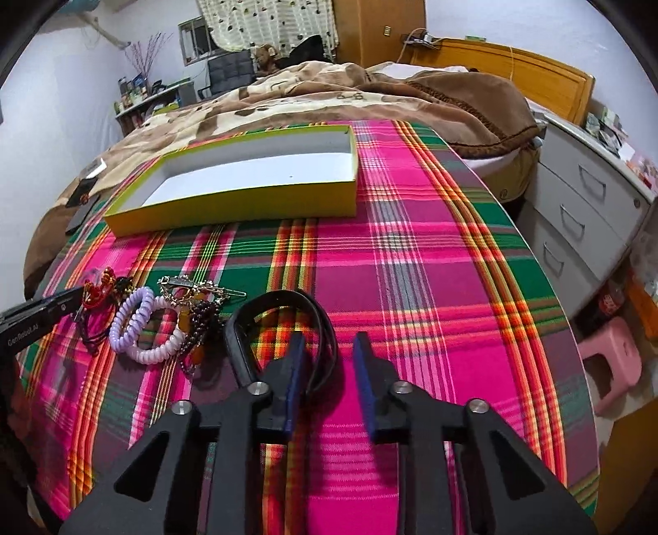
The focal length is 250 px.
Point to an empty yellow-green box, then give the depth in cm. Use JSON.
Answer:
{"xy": [246, 201], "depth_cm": 19.1}

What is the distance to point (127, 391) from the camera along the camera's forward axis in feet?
0.37

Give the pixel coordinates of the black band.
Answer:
[279,299]

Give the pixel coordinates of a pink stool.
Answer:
(612,362)

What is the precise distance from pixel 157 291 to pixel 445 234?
22.8 centimetres

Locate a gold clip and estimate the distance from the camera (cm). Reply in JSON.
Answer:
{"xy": [198, 288], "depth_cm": 14.9}

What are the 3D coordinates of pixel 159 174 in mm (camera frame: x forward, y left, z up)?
(292, 248, 150)

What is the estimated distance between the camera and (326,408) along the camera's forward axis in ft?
0.36

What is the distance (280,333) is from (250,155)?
0.858ft

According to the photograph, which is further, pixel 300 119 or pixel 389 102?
pixel 389 102

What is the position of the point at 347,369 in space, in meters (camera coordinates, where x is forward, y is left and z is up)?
(0.122, -0.010, -0.047)

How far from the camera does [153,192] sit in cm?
28.3

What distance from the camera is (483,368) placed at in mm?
113

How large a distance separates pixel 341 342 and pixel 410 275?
0.06 meters

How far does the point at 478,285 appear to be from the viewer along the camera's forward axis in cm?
14.7

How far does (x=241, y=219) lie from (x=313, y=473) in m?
0.19

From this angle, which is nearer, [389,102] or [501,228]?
[501,228]

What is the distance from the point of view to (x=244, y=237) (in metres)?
0.19

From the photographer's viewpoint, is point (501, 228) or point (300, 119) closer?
point (501, 228)

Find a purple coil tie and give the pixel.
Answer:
(130, 317)

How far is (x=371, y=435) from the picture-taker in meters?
0.07

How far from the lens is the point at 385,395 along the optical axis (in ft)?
0.24
